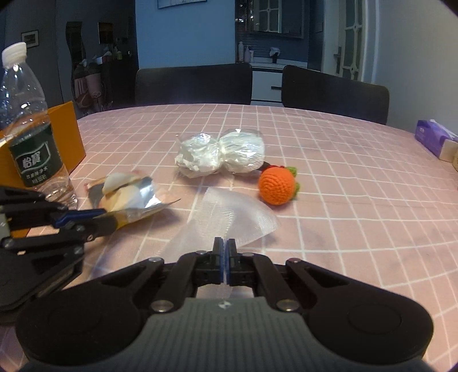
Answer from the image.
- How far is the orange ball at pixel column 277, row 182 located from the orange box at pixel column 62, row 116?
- ~360 mm
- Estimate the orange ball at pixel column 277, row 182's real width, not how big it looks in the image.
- ~40 mm
